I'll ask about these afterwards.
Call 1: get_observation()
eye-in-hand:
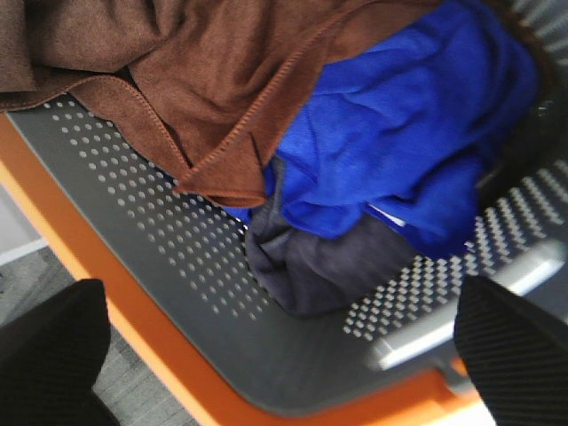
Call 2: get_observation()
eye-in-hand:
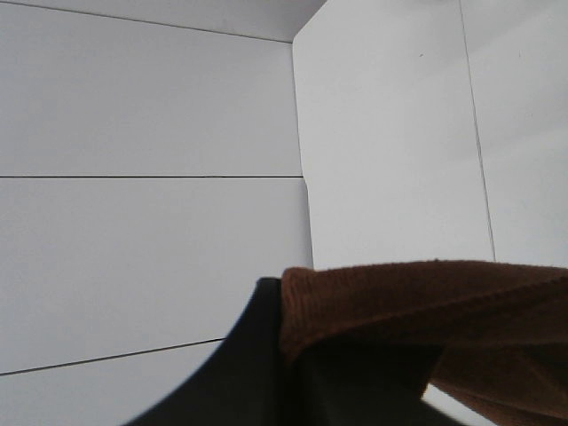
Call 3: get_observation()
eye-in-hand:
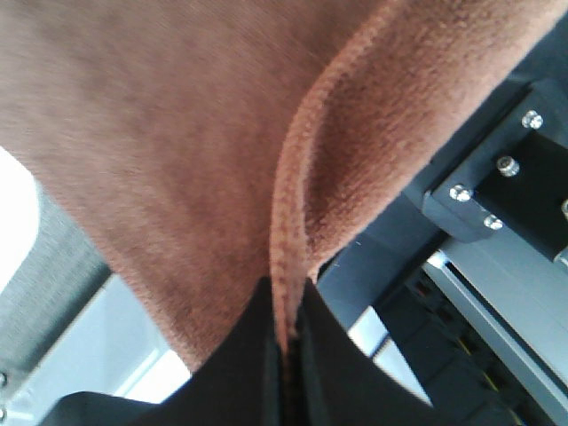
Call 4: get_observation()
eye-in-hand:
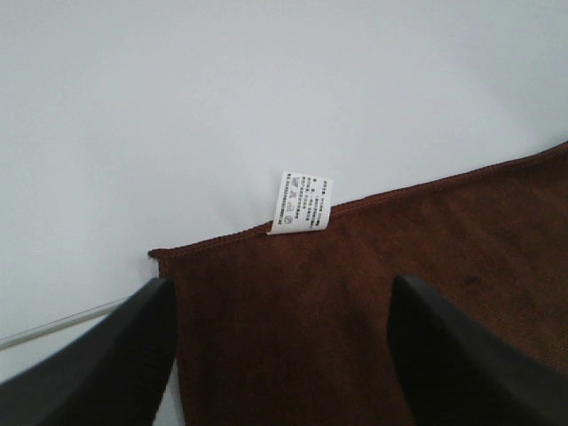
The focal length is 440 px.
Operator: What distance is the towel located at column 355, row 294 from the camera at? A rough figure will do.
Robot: Estimated at 0.20 metres.
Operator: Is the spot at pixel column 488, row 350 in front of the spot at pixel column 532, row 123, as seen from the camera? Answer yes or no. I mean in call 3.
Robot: No.
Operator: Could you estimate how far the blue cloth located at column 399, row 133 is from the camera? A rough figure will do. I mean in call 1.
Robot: About 0.27 metres from the camera.
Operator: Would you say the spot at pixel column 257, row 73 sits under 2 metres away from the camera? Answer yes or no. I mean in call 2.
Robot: Yes.
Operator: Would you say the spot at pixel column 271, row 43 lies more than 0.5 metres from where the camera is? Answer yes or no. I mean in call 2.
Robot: Yes.
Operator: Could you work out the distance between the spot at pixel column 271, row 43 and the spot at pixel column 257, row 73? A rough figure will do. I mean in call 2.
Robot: Around 0.10 metres.
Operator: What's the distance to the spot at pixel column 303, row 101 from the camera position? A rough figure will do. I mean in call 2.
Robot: Around 1.20 metres.
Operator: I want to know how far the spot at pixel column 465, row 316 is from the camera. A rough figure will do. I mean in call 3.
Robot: Around 0.34 metres.
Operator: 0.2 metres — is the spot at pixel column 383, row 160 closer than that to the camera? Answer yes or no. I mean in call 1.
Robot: No.
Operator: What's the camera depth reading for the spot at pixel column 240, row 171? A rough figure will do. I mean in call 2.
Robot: It's roughly 1.11 metres from the lens.
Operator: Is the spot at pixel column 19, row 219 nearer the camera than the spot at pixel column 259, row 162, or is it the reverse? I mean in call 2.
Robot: The spot at pixel column 19, row 219 is the nearer one.
